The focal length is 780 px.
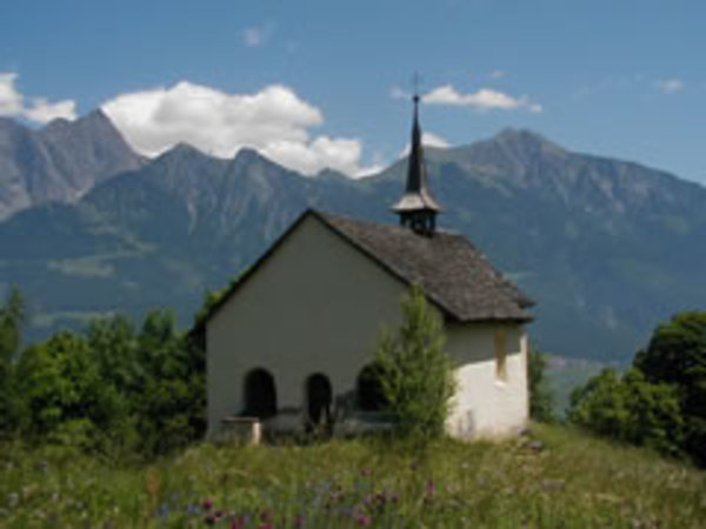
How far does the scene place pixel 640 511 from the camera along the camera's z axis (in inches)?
234

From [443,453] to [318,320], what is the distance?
1682cm

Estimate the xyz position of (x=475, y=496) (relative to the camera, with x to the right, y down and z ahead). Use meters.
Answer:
(0.97, 1.84, 6.14)

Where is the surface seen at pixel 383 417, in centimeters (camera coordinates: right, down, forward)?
(90, 462, 2339)

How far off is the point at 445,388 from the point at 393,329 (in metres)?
5.07

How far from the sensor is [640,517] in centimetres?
584

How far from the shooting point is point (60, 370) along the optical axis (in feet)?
136

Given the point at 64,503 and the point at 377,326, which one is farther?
the point at 377,326

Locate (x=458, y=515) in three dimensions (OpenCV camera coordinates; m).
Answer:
(0.77, 1.84, 5.70)

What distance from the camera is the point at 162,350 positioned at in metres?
44.0

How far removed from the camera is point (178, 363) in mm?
42719

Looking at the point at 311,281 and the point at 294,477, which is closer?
the point at 294,477

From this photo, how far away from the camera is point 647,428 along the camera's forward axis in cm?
3700

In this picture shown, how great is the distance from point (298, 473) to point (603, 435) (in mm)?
29958

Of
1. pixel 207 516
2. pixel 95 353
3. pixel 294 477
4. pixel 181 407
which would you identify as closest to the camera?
pixel 207 516

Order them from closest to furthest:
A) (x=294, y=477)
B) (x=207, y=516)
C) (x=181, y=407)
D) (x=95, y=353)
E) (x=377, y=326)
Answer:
(x=207, y=516)
(x=294, y=477)
(x=377, y=326)
(x=181, y=407)
(x=95, y=353)

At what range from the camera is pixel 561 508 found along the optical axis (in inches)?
239

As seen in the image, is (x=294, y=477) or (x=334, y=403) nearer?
(x=294, y=477)

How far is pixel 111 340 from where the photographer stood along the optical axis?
50.0 metres

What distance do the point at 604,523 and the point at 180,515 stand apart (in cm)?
310

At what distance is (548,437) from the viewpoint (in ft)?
83.7

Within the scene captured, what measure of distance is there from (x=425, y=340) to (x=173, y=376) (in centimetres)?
2627

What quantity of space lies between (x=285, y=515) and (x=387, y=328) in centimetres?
1871
